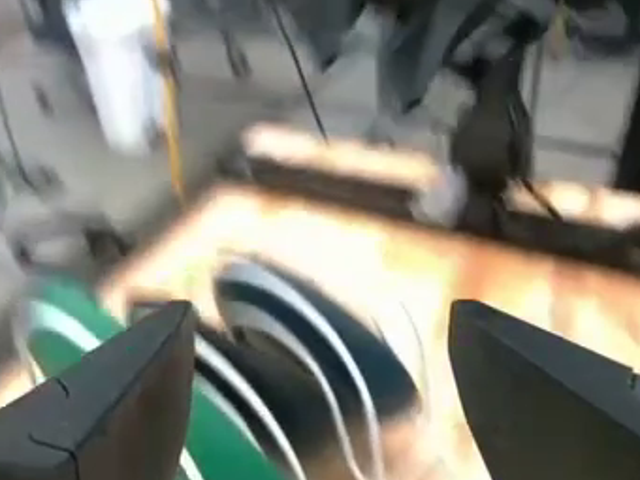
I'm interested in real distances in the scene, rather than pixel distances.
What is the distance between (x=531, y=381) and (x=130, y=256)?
2.421 ft

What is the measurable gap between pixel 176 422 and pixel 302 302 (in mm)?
305

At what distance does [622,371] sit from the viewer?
81 mm

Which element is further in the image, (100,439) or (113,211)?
(113,211)

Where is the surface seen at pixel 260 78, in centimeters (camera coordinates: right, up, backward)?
(-34.9, 93.8, -349.6)

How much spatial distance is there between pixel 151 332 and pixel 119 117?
2.95 meters

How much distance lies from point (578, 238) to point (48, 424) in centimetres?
77.1

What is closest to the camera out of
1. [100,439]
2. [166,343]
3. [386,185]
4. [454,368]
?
[100,439]

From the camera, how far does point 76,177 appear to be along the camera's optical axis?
8.943 feet

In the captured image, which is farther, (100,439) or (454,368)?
(454,368)

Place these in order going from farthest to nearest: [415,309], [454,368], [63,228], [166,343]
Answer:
1. [63,228]
2. [415,309]
3. [454,368]
4. [166,343]

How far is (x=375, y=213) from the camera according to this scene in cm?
84.2

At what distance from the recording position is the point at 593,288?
718 mm

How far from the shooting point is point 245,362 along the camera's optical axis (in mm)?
374

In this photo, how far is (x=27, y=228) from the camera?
237.2cm

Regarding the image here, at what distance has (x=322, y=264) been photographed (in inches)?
29.58

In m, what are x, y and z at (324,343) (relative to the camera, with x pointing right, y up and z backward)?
(0.002, -0.066, -0.393)

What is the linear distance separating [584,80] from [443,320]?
3.15 m

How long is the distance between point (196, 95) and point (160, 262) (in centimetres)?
281.3

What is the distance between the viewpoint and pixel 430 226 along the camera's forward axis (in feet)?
2.67

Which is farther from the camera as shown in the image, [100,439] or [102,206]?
[102,206]

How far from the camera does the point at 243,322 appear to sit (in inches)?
16.64

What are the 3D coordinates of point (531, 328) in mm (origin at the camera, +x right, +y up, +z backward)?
(32, -13, -95)
